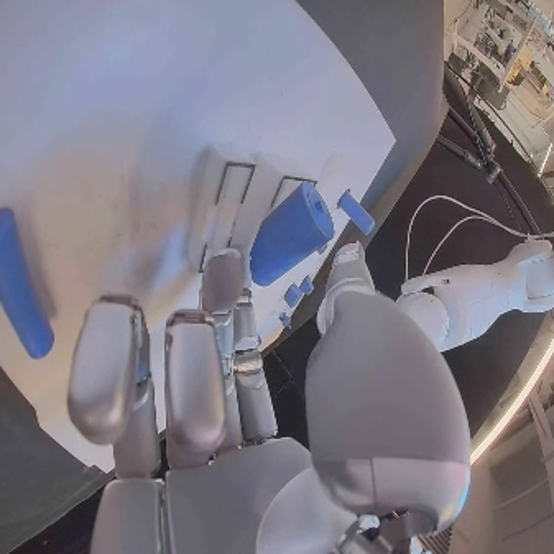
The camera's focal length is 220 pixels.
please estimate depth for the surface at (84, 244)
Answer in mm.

Estimated at 69 mm.

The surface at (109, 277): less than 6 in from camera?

yes

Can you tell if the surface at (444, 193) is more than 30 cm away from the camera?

yes

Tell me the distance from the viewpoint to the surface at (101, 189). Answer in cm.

It's 6.5 cm away.

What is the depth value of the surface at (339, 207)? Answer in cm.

It's 24.6 cm away.

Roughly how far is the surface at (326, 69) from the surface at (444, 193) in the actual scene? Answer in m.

About 0.672 m, straight-line.

